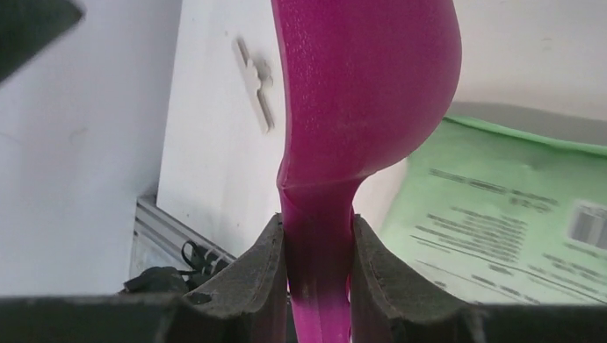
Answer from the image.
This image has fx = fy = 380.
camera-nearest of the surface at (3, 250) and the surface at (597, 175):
surface at (597, 175)
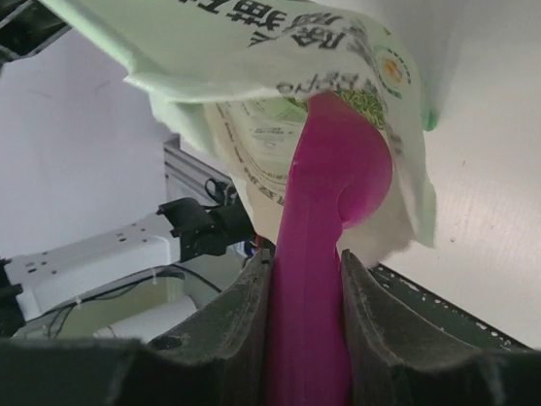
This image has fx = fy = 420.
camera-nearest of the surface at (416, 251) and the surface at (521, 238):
surface at (521, 238)
